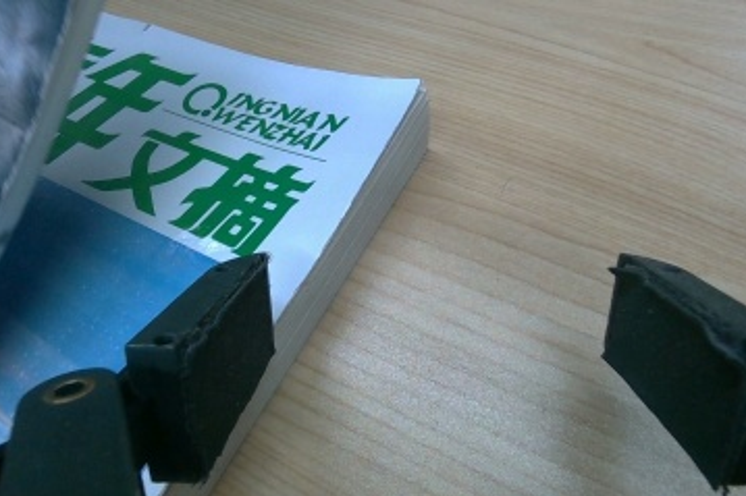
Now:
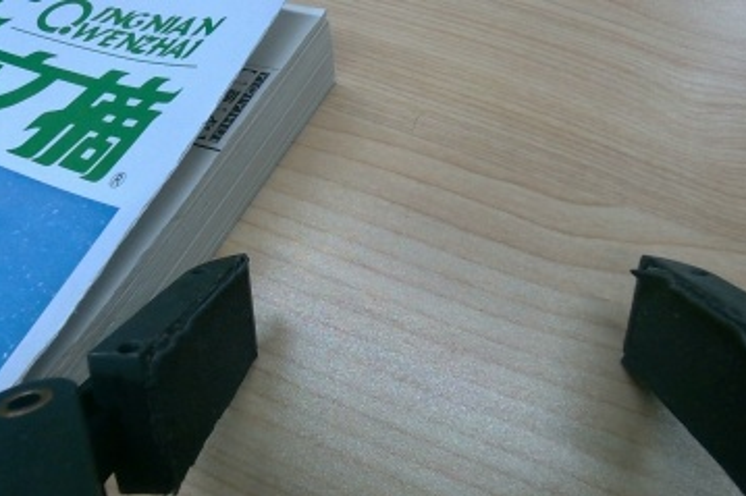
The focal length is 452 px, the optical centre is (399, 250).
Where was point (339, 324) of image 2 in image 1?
[439, 380]
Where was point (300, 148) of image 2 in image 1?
[399, 212]
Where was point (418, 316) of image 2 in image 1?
[511, 375]
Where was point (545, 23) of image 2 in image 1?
[626, 89]
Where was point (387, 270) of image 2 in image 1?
[481, 331]
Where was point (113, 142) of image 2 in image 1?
[256, 221]
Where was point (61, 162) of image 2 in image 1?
[213, 235]
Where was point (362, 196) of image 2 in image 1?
[456, 259]
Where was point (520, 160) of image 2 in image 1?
[604, 227]
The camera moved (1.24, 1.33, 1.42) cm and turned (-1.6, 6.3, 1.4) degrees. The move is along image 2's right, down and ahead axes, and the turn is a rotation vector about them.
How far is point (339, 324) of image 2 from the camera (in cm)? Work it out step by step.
Same point in image 1: (439, 380)
Lens distortion: small
Corrected for the turn = (439, 380) rotated by (1.6, -6.3, -1.4) degrees = (392, 366)
Parallax in x = 392 - 339 = 53 px
Pixels from centre = 392 - 399 = -7 px
Depth = (focal length × move right - pixels from centre × move ahead) / parallax = (452 × 1.24 - (-7) × 1.42) / 53 = (560.48 - (-9.94)) / 53 = 570.42 / 53 = 10.8 cm
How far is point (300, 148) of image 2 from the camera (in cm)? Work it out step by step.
Same point in image 1: (399, 212)
Lens distortion: small
Corrected for the turn = (399, 212) rotated by (1.6, -6.3, -1.4) degrees = (348, 200)
Parallax in y = 200 - 148 = 52 px
Pixels from centre = 200 - 250 = -50 px
Depth = (focal length × move down - pixels from centre × move ahead) / parallax = (452 × 1.33 - (-50) × 1.42) / 52 = (601.16 - (-71)) / 52 = 672.16 / 52 = 12.9 cm
